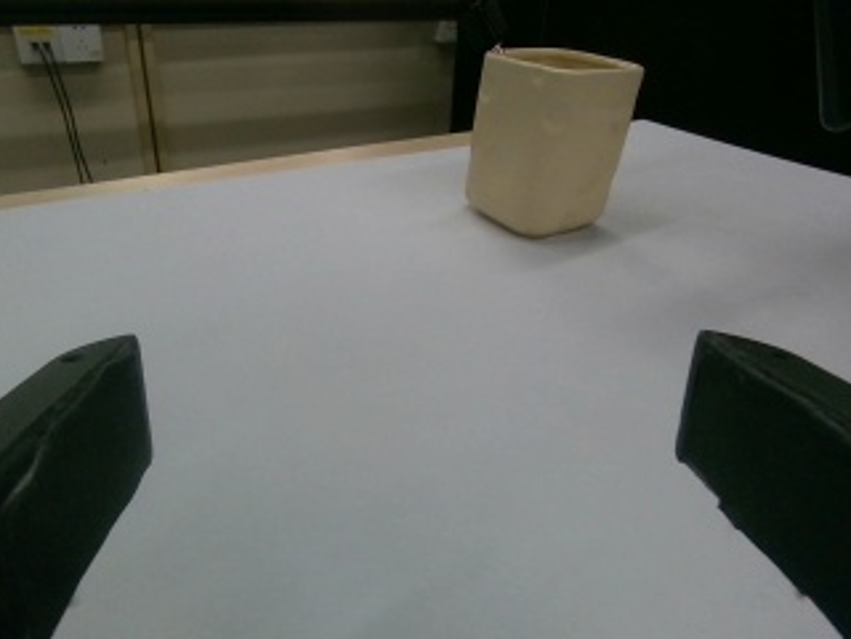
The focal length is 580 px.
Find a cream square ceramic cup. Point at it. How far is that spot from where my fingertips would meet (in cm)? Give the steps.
Where the fingertips would meet: at (406, 358), depth ≈ 11.4 cm
Cream square ceramic cup: at (557, 94), depth ≈ 33.9 cm
Ahead = object depth - fingertip depth = 33.9 - 11.4 = 22.5 cm
Right of the fingertips ≈ 10.8 cm
Down from the fingertips ≈ -14.1 cm
Distance = √(ahead² + right² + down²) = √(22.5² + 10.8² + (-14.1)²) = 28.7 cm
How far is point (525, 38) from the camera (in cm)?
138.8
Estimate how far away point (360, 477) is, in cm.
21.3
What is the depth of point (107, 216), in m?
0.395
